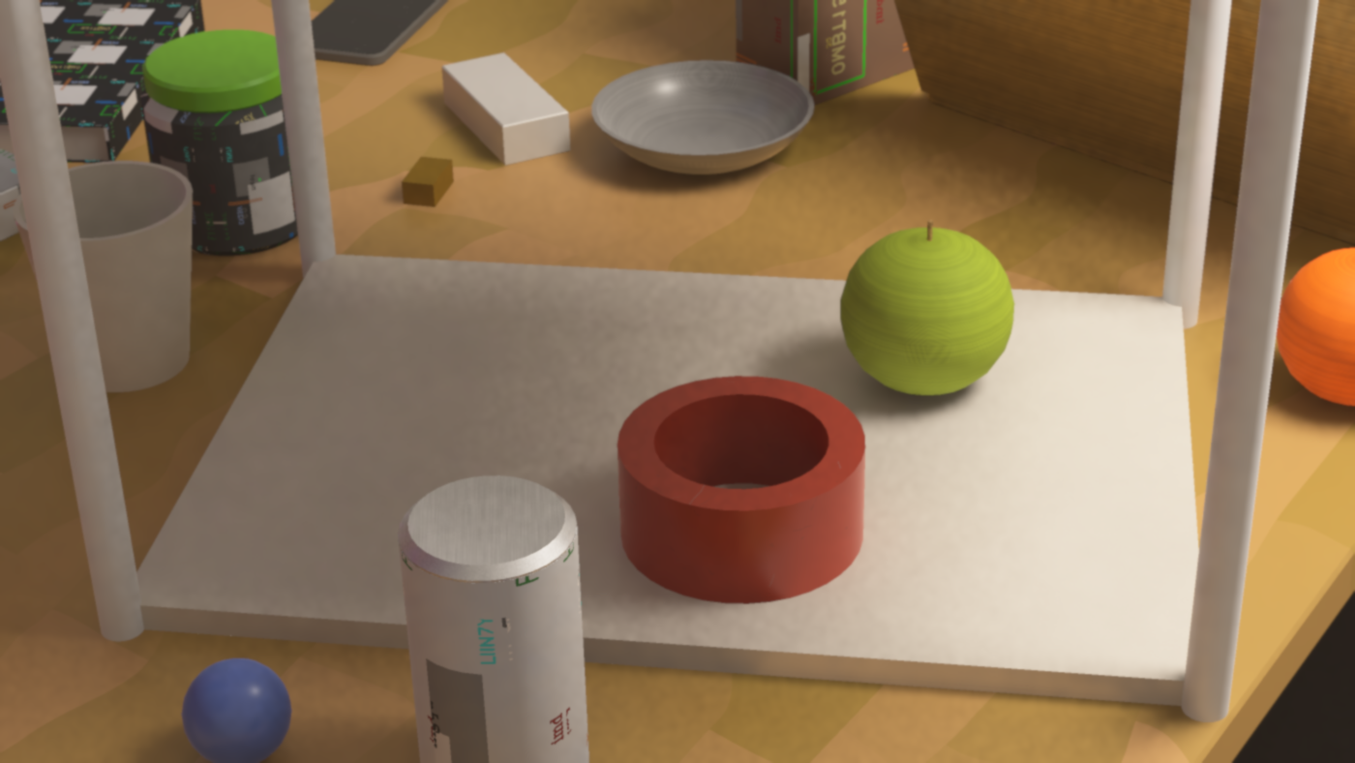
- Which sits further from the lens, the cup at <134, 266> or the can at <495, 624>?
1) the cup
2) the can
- 1) the cup
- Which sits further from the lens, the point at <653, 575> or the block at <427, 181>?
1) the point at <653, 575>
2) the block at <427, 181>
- 2) the block at <427, 181>
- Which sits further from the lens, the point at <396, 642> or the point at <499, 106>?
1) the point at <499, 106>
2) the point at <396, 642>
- 1) the point at <499, 106>
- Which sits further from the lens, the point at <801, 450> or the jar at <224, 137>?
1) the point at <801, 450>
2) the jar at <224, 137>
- 2) the jar at <224, 137>
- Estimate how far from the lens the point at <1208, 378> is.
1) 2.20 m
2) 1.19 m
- 2) 1.19 m
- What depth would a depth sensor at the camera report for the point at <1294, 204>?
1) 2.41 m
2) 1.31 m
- 2) 1.31 m
